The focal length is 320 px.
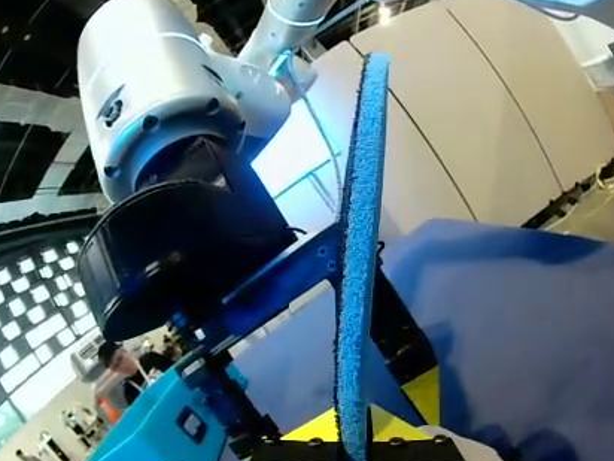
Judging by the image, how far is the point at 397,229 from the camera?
2.078 meters

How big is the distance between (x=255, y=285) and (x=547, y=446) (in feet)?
0.700

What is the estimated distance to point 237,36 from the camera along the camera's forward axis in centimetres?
440.8

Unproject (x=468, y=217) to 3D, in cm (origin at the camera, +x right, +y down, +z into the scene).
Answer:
(110.7, -12.5, 198.5)

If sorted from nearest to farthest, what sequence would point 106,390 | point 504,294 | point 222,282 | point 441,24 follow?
point 222,282 < point 504,294 < point 441,24 < point 106,390

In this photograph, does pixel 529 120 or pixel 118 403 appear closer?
pixel 529 120

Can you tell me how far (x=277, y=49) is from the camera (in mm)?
519

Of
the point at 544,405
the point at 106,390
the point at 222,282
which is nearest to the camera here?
the point at 222,282

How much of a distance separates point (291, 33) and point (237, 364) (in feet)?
2.841

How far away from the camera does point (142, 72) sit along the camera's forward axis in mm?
145

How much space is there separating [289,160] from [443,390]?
1659mm

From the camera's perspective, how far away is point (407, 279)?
0.601 metres

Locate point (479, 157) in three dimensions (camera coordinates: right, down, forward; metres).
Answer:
(1.160, -0.555, 1.924)

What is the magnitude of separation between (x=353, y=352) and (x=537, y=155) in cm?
250.7

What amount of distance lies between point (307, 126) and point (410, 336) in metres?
1.775

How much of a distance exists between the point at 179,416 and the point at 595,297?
588 mm

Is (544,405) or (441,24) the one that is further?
(441,24)

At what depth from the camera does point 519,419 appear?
16.4 centimetres

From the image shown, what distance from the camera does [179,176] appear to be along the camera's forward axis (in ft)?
0.483

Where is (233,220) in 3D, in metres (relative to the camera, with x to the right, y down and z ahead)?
(-0.028, -0.004, 0.116)

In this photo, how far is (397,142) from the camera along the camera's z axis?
1.990 meters

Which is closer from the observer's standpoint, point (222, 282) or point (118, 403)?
point (222, 282)

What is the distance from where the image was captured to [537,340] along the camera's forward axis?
221mm
